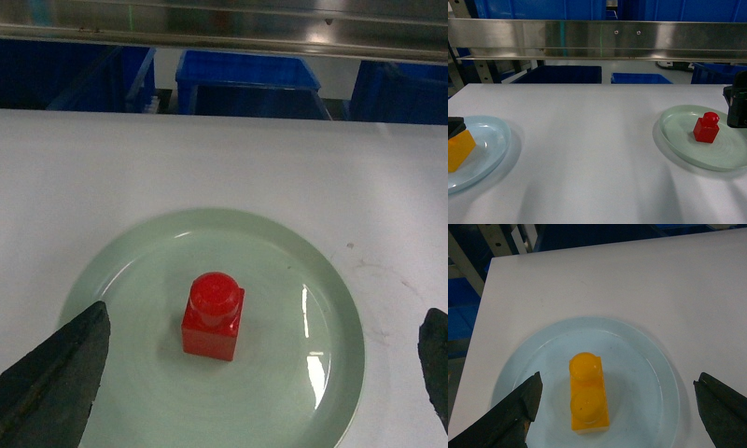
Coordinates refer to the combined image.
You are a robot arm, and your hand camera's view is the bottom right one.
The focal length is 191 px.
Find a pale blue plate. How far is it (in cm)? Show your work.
Position in the image: (649, 364)
Endpoints: (496, 382), (675, 382)
Span in the image = 675 − 496 = 179 px
Actual span ≈ 18.4 cm
Distance = focal length × actual span ÷ span in the image = 191 × 18.4 ÷ 179 = 19.6 cm
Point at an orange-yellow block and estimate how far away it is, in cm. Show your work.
Position in the image: (587, 394)
Endpoints: (571, 394), (604, 391)
Span in the image = √((604 − 571)² + (394 − 391)²) = 33 px
Actual span ≈ 2.7 cm
Distance = focal length × actual span ÷ span in the image = 191 × 2.7 ÷ 33 = 15.6 cm
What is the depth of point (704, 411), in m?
0.091
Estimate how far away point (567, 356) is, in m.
0.222
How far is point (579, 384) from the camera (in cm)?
15.5
